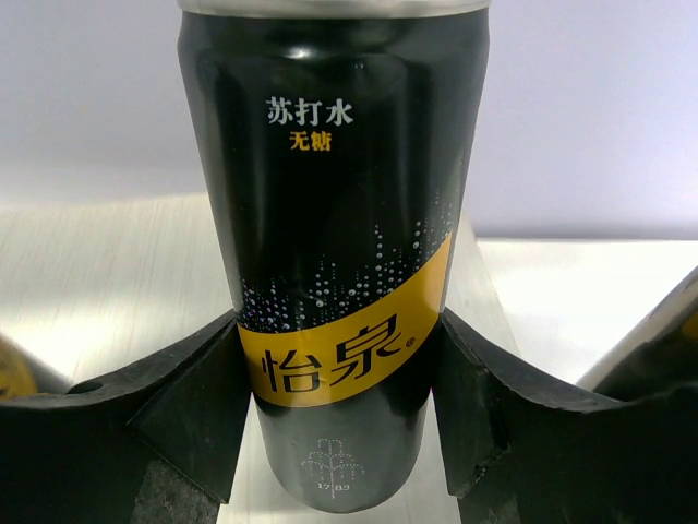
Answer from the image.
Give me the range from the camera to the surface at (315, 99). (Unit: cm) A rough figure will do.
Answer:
7 centimetres.
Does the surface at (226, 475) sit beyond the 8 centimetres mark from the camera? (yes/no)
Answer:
Yes.
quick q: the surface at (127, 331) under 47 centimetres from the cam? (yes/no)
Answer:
Yes.
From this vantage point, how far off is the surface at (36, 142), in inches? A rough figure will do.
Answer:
10 inches or so.
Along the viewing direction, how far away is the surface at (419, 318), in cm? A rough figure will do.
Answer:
Looks like 10 centimetres.
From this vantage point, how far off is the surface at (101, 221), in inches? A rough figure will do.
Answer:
9 inches from the camera.
